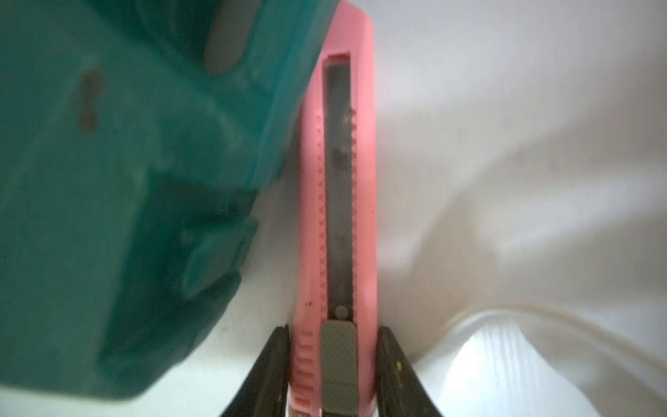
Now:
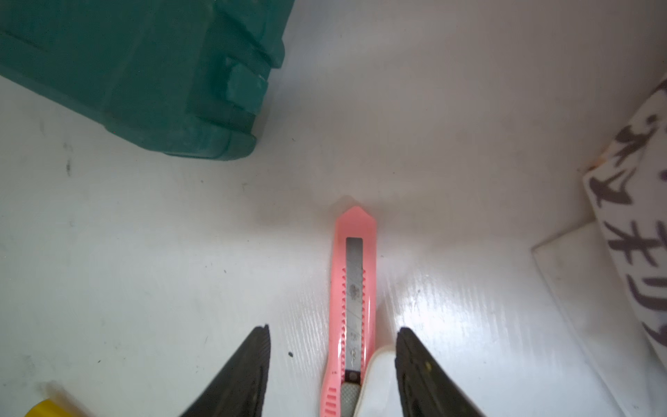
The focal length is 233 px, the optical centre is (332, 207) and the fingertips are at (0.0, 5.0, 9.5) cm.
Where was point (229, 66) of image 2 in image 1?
[187, 246]
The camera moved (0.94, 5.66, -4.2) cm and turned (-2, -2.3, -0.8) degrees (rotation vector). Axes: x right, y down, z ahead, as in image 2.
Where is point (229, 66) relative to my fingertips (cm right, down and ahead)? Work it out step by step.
Match in image 1: (187, 246)
Lens distortion: small
With the camera's turn undone = (187, 246) rotated by (2, 2.3, 0.8) degrees = (200, 235)
Parallax in y = 235 − 66 = 169 px
Pixels from centre = 235 − 207 = 28 px
Depth = (focal length × move down − pixels from centre × move ahead) / parallax = (233 × 5.66 − 28 × (-4.2)) / 169 = (1318.78 − (-117.6)) / 169 = 1436.38 / 169 = 8.5 cm
Right of the camera ≈ -3.8 cm
Down from the camera ≈ -4.8 cm
From the fingertips = (right, down, depth) − fingertips = (-3.8, -4.8, 8.5) − (0.0, 5.0, 9.5) = (-3.8, -9.8, -1.0) cm
If I closed now, would that point be between the fingertips? no
